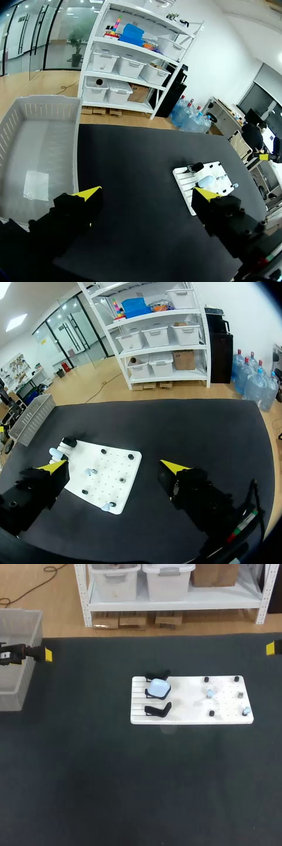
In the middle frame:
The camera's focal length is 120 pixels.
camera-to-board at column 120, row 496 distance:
0.8 feet
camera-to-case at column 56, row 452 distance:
0.9 feet
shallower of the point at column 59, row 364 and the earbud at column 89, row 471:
The earbud at column 89, row 471
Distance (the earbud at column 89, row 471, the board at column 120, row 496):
0.3 feet
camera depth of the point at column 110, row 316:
4.0 feet
